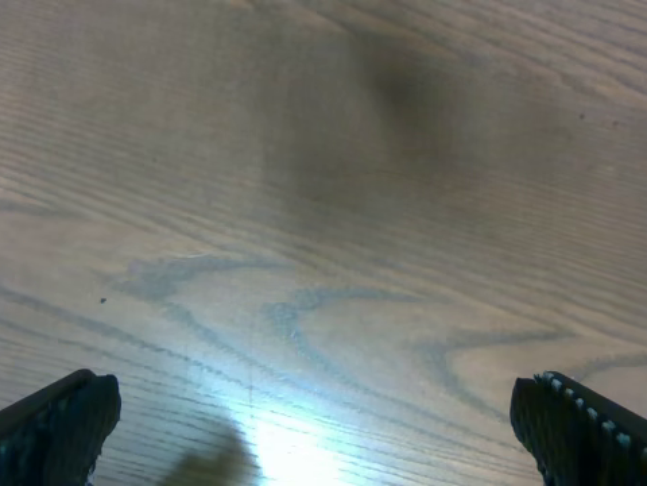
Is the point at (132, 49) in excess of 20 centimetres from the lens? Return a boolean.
true
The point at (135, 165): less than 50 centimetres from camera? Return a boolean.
true
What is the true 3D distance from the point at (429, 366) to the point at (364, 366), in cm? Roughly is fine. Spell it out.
five centimetres
